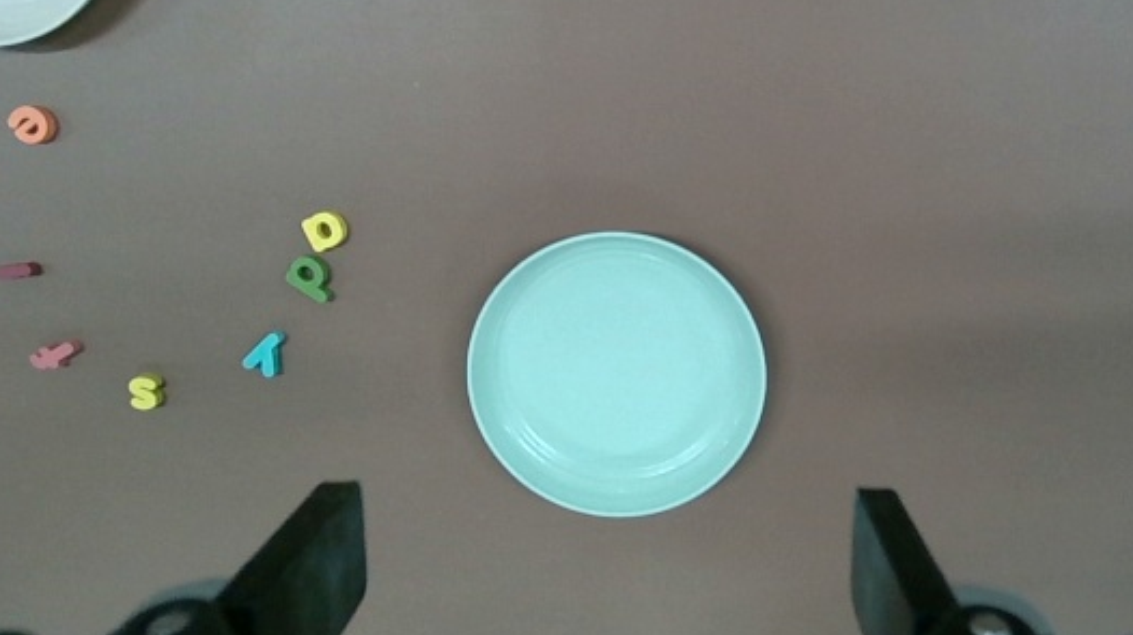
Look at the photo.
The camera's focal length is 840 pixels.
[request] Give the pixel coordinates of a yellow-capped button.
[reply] No yellow-capped button in this image
